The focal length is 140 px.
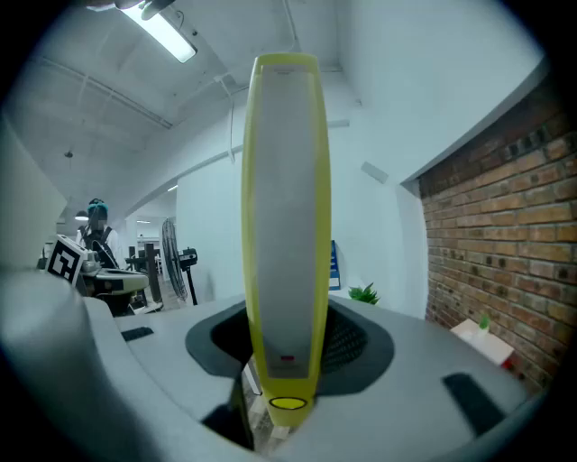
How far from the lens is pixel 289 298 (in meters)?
0.068

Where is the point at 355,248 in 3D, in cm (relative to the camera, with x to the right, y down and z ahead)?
(52.8, 15.5, 102.7)

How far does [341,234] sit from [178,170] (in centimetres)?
222.4

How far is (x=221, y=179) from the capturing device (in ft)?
4.492

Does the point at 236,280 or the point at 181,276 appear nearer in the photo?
the point at 181,276

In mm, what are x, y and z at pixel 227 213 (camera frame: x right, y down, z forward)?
(-639, -163, 1324)

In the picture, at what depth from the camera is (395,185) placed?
0.832m

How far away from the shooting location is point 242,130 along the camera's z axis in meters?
1.276

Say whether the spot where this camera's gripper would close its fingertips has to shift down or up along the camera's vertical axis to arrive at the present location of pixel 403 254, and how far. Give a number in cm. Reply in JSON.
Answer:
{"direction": "down", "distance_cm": 12.6}

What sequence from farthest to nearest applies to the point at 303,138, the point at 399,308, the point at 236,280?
the point at 236,280 > the point at 399,308 > the point at 303,138

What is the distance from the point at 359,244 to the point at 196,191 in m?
1.848

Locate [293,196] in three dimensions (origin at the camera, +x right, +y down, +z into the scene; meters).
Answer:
(0.002, -0.016, 0.066)

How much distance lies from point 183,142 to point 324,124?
2550 mm

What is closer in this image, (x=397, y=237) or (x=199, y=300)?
(x=397, y=237)

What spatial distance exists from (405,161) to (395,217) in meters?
0.411

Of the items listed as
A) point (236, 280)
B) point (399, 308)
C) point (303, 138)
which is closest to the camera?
point (303, 138)

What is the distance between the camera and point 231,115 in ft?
4.374

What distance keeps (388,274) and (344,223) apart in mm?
567

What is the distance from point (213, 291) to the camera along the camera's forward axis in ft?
4.391

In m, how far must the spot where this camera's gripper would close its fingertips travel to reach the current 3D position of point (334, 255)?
1.032

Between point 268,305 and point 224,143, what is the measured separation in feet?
5.885

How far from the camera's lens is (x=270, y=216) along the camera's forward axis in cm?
6.6

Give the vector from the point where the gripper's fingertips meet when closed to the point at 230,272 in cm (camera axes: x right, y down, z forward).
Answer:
(-59.8, 38.2, 118.2)

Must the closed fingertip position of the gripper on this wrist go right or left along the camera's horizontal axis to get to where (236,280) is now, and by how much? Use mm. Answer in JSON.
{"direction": "left", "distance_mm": 525}

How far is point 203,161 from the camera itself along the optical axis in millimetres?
1398

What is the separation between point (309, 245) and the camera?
68mm

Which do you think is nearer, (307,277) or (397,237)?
(307,277)
